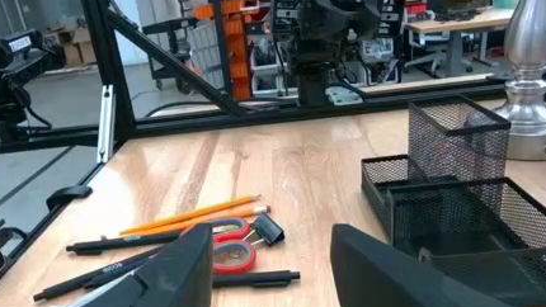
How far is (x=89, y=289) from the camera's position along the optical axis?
1.169 ft

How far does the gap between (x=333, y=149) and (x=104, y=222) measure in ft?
1.105

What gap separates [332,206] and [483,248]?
0.499 feet

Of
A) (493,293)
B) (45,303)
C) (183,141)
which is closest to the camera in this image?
(493,293)

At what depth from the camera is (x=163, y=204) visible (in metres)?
0.503

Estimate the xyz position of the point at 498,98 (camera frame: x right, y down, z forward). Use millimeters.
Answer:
(381, -93, 739)

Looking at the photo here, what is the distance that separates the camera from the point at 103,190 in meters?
0.558

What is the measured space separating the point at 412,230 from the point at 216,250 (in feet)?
0.584

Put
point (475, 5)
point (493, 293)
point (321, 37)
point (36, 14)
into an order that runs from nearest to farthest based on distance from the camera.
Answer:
point (493, 293) < point (321, 37) < point (475, 5) < point (36, 14)

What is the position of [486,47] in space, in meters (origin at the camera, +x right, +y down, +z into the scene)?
(1.817, -0.904, 3.715)

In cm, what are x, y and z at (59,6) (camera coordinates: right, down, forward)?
(-255.7, -175.3, 467.5)

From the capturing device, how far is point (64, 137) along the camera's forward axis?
0.760m

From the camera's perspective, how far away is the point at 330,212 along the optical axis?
44.9 centimetres

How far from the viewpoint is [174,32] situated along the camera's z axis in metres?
4.305

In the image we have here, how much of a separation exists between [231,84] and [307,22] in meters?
2.103

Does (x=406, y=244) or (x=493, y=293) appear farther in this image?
(x=406, y=244)

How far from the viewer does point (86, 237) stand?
0.445 metres

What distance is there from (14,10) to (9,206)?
10.937 ft

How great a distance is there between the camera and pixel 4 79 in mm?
706

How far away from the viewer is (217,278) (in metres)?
0.351

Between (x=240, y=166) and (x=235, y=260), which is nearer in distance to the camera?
(x=235, y=260)

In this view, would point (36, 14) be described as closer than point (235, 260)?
No

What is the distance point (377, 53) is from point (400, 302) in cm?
224.3
